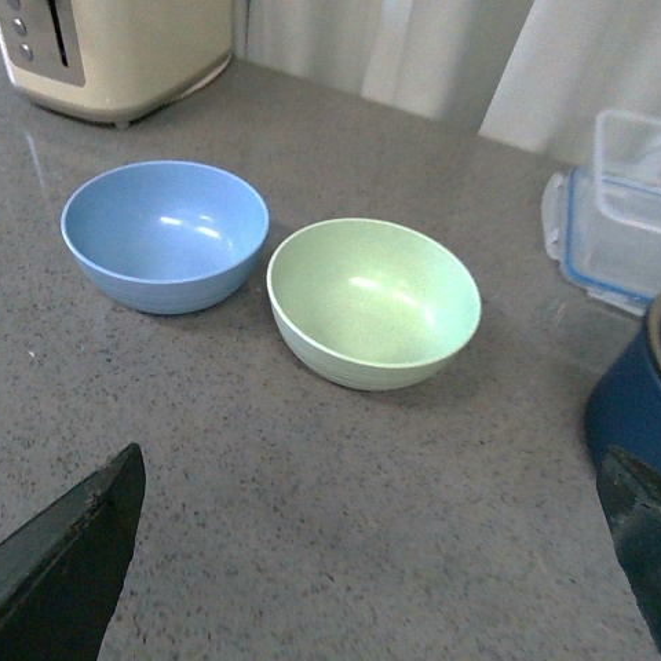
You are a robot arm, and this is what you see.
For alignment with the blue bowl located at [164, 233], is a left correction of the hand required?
yes
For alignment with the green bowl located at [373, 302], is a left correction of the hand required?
no
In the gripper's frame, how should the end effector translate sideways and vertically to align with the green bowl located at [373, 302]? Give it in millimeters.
right 33 mm, down 108 mm
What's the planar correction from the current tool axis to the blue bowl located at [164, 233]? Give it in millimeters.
left 123 mm, down 69 mm
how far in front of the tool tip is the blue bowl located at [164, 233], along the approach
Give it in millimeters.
320 mm
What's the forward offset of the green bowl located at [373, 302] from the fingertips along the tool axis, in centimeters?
28.2 cm
